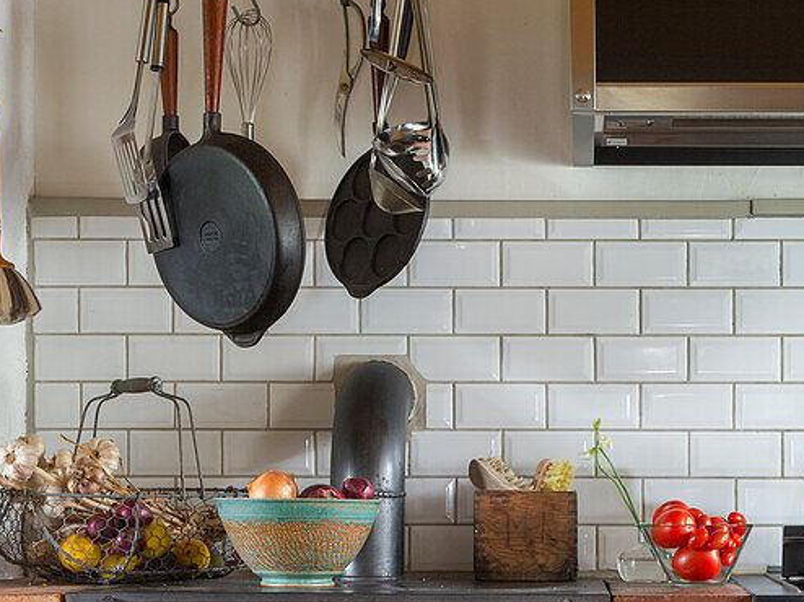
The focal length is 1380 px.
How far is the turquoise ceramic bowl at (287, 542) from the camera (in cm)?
216.0
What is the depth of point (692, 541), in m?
2.270
